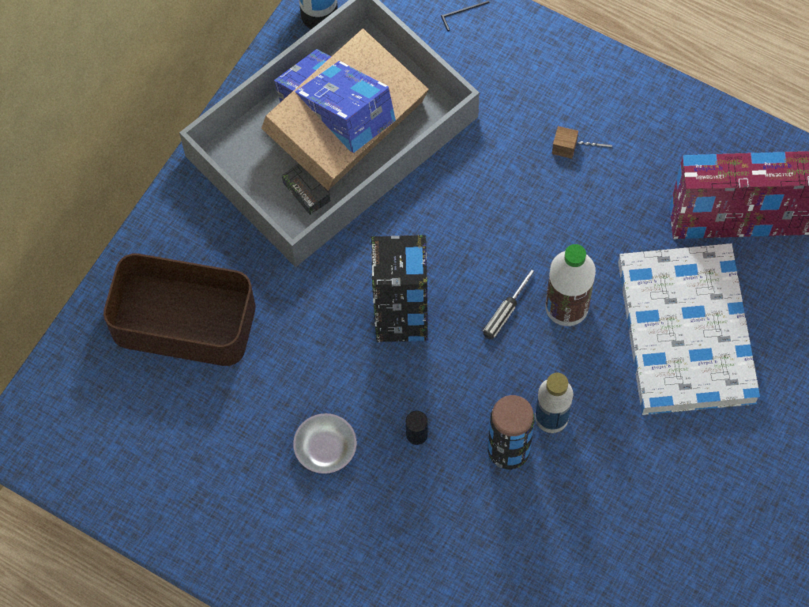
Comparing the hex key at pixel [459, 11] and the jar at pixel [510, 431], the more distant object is the hex key.
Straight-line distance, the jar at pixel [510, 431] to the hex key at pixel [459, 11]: 0.8 m.
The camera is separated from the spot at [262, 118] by 2.9 m.
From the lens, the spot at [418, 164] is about 2.9 m away.
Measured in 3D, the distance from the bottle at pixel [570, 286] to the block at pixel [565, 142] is 0.3 m.
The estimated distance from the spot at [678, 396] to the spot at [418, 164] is 0.5 m.
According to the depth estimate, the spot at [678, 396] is 2.7 m from the camera.
